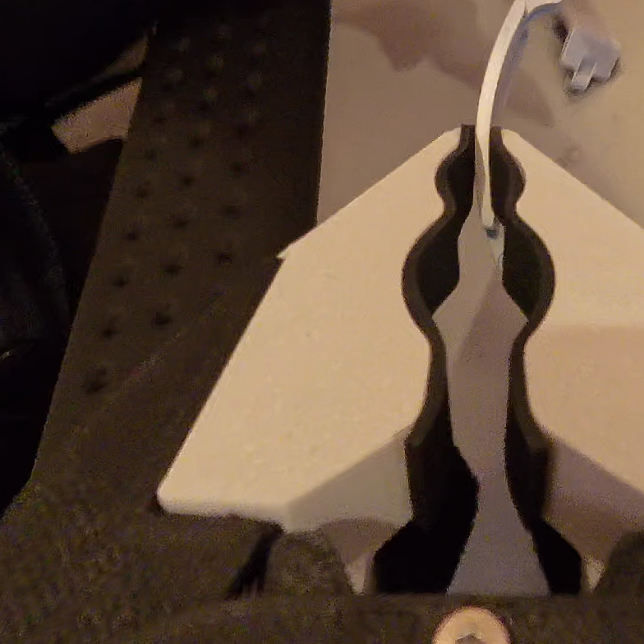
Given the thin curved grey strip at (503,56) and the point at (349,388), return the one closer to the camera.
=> the point at (349,388)
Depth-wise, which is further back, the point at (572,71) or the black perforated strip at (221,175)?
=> the black perforated strip at (221,175)
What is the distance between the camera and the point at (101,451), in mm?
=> around 79mm
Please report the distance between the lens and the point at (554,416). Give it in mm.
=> around 71mm
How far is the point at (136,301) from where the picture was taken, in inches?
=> around 11.2in
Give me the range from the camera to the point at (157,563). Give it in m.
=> around 0.069m
